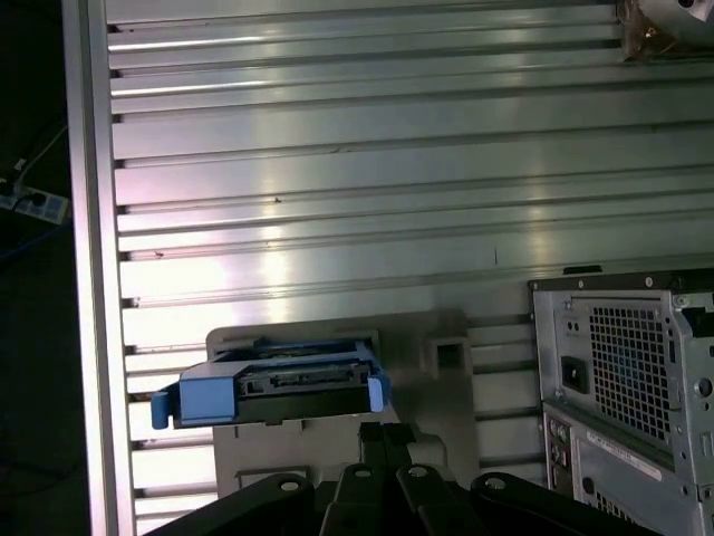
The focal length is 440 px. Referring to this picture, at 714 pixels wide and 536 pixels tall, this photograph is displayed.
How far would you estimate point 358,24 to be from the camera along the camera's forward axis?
389mm

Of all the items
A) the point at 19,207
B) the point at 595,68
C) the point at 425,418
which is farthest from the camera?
the point at 19,207

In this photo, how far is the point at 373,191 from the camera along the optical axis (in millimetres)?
383

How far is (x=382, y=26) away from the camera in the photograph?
0.39 metres

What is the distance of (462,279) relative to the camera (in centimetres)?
38.1

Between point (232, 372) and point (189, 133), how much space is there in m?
0.24

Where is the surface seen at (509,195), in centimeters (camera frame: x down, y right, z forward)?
(-6.7, 13.5, 38.6)

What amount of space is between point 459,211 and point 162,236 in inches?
10.08

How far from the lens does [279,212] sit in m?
0.38

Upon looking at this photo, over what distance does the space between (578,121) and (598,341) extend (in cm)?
20.3

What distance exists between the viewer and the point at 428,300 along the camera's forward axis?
379 millimetres

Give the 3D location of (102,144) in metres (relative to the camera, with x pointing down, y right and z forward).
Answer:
(-0.110, -0.217, 0.377)

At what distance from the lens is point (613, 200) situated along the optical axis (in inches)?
15.28

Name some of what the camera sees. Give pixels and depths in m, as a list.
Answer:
- disk [280, 385]: 0.221 m

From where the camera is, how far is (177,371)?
0.37 m

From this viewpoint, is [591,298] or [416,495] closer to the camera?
[416,495]

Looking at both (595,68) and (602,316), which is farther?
(595,68)

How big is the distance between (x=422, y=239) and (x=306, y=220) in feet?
0.33
